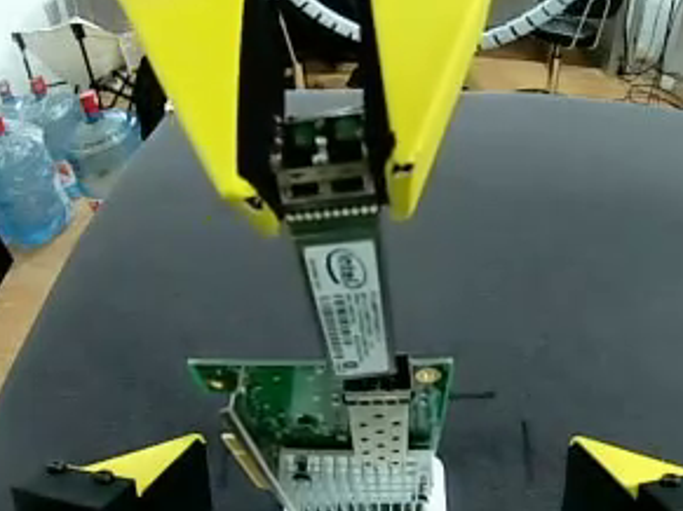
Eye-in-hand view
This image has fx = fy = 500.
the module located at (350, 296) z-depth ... 9.9 cm
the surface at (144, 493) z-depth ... 7.7 cm
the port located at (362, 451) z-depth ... 14.3 cm
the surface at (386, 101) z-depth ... 8.0 cm
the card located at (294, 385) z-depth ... 12.5 cm
